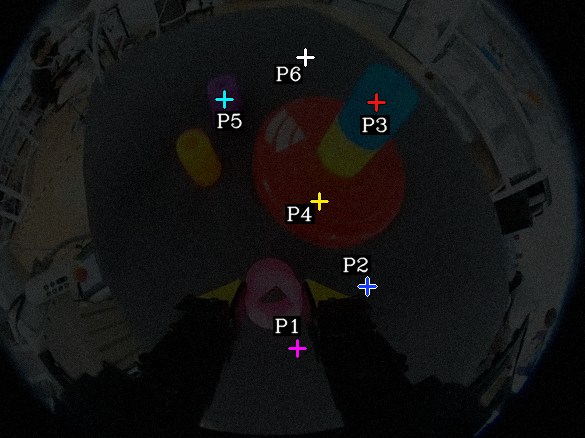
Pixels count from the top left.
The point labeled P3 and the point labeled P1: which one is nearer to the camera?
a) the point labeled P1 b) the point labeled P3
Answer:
b
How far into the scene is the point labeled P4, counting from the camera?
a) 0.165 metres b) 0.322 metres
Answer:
a
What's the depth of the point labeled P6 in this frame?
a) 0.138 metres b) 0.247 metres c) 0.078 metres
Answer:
b
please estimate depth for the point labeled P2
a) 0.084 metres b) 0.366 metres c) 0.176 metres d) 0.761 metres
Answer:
c
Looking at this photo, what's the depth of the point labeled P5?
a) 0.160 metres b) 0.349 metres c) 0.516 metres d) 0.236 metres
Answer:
a
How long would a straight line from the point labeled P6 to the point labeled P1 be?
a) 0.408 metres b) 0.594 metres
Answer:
a
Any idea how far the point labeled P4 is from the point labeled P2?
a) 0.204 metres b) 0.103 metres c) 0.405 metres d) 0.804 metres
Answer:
b
